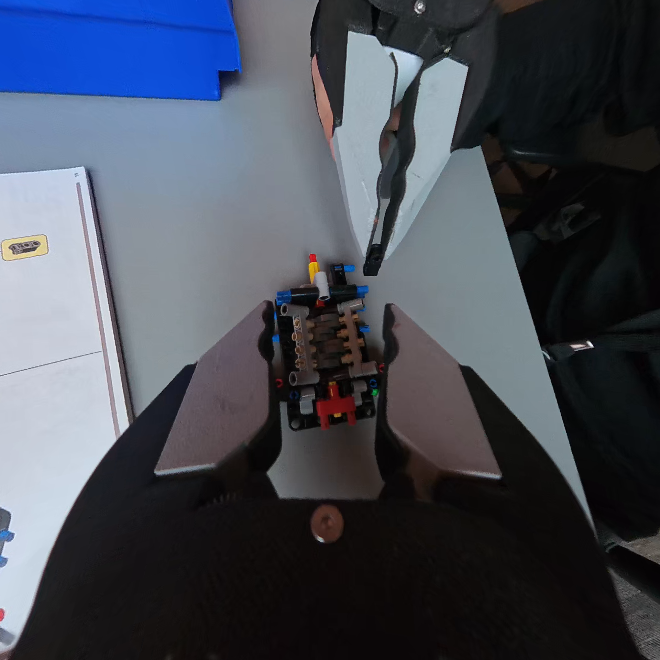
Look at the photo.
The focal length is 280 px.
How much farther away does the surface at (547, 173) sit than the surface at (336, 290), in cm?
About 72.0 centimetres.

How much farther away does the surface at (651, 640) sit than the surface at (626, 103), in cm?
About 56.9 centimetres.

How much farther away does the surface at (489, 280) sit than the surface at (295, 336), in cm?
About 7.6 centimetres.

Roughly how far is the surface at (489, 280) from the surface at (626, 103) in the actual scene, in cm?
Just about 23.3 centimetres.

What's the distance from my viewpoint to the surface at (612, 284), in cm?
24.7 centimetres.

